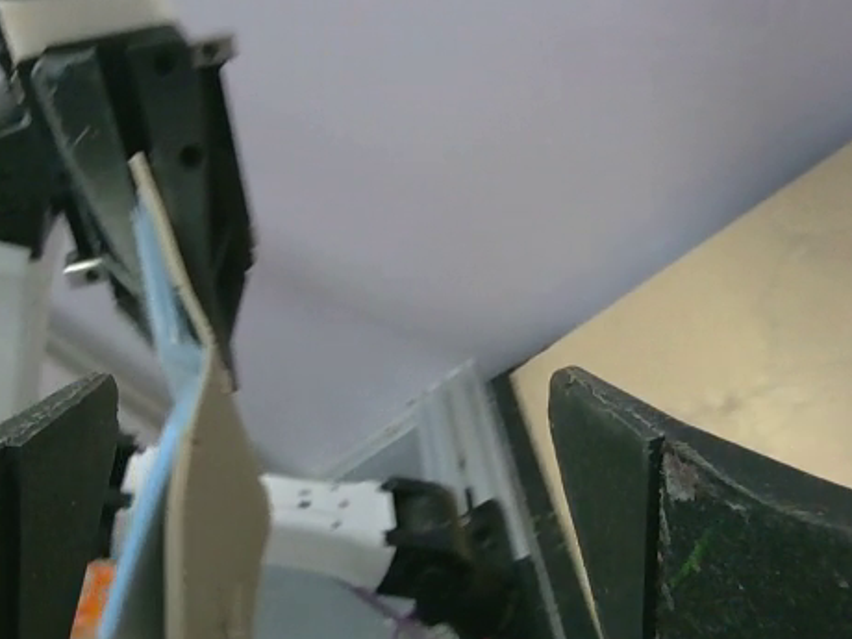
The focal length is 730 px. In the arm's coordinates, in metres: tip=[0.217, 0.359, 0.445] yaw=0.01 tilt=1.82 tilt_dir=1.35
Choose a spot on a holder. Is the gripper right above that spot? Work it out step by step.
Holder: pixel (187, 560)
Spot straight below the gripper: below the image
Error right in the image: about -0.047 m
Error up in the image: about -0.017 m, ignoring height (the point only appears above the landing spot because of the viewpoint)
Image right, in the arm's axes = (cos(yaw), sin(yaw)) = (cos(0.01), sin(0.01)) = (1.000, 0.010)
Image up, in the arm's axes = (-sin(yaw), cos(yaw)) = (-0.010, 1.000)
Move = error right * image right + error up * image up = -0.047 * (1.000, 0.010) + (-0.017) * (-0.010, 1.000) = (-0.047, -0.017) m
Target = tip + move = (0.217, 0.359) + (-0.047, -0.017) = (0.170, 0.342) m
Distance to move = sqrt((-0.047)^2 + (-0.017)^2) = 0.050 m
Lined up (within 0.02 m)? 0.050 >= 0.02, so no
